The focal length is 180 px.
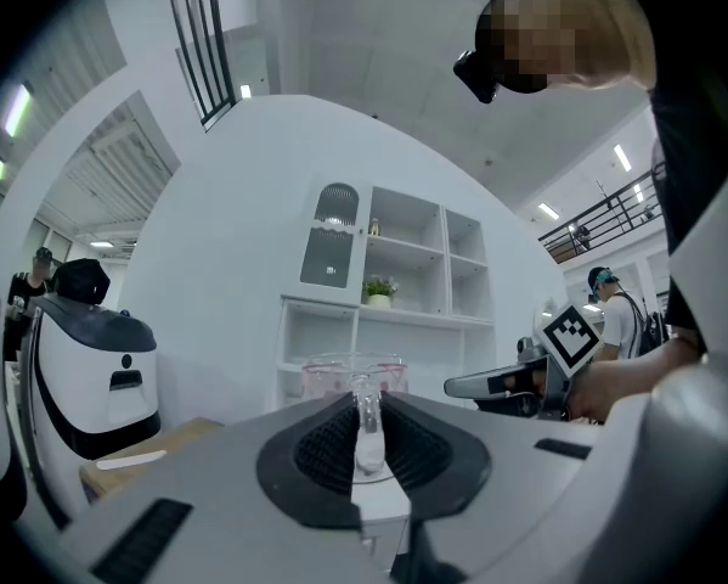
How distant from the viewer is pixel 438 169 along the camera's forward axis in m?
1.427

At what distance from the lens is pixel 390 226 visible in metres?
1.077

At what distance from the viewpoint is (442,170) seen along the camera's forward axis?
1.441 meters

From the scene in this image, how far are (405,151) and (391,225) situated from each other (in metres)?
0.935

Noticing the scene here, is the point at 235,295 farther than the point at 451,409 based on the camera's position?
Yes

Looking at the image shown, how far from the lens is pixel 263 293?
2.794ft

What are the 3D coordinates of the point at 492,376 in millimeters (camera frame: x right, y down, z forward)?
(148, 96, 173)

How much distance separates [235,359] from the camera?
739mm

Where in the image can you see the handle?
[368, 424]

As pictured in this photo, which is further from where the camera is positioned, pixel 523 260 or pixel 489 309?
pixel 523 260

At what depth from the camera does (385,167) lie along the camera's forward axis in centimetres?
127.0

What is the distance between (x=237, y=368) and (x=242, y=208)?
0.919 meters

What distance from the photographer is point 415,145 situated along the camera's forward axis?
148.0cm

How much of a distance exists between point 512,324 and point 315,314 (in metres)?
1.350

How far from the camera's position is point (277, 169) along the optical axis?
42.53 inches

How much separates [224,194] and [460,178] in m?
1.947

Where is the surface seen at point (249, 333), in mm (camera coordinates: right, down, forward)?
(-551, 200, 787)
